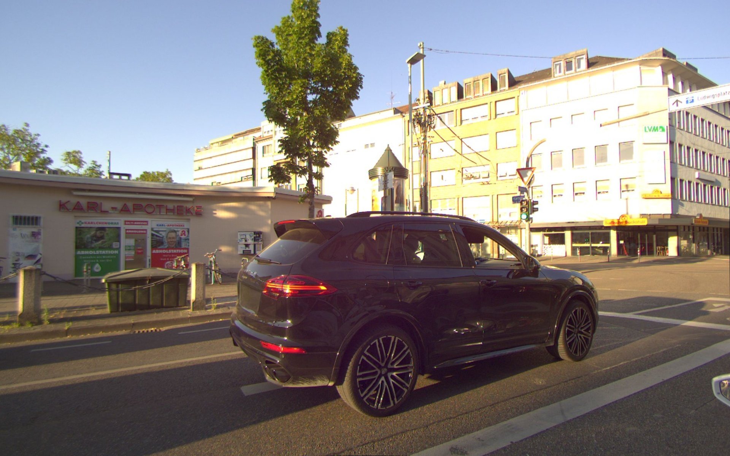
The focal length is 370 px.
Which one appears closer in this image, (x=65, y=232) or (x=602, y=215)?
(x=65, y=232)

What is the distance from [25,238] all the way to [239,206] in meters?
7.97

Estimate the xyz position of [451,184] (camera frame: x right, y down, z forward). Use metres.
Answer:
(9.29, -4.95, 41.54)

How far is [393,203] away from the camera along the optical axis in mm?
15366

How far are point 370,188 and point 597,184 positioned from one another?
2761cm

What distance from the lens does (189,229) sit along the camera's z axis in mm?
17362

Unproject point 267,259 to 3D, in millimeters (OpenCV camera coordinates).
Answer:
(-866, 240, 3237)

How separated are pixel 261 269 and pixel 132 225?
639 inches

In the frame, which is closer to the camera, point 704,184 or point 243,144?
point 704,184

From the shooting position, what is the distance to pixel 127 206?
1617 centimetres

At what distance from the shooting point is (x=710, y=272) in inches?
602

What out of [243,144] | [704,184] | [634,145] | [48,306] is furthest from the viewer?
[243,144]

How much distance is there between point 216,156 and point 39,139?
39848 mm

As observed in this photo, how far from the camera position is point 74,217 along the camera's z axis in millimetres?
15284

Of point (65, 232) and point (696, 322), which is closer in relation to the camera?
point (696, 322)

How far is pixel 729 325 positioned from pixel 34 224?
2064 cm

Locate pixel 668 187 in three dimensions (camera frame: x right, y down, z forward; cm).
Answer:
(2649, -365, 3293)

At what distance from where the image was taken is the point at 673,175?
109 ft

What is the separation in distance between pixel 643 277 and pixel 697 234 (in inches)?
1269

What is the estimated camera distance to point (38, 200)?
14.5m

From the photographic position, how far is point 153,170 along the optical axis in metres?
75.4

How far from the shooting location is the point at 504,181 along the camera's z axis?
38345mm

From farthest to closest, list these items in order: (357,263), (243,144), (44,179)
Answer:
(243,144) > (44,179) > (357,263)
